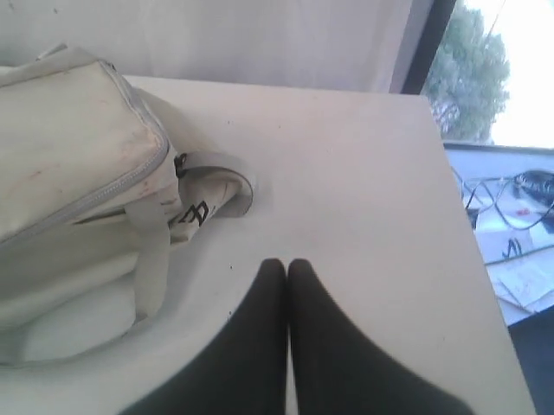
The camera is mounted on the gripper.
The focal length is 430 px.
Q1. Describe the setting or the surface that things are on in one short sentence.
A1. Things are on a plain, pale tabletop beside a light-coloured wall or panel.

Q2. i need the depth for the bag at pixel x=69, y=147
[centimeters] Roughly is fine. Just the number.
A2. 46

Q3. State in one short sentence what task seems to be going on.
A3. The gripper seems to be about to handle the beige fabric bag, though the exact task isn't clear.

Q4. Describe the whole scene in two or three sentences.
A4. A beige fabric bag with a strap lies on the left side of a pale tabletop, and the dark fingers of a gripper reach in from the bottom. The rest of the tabletop is mostly empty. On the right, beyond the table's edge, there are some cables on a light bluish surface, with a patch of greenery and a bright area above.

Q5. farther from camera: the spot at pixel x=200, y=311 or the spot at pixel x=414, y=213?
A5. spot at pixel x=414, y=213

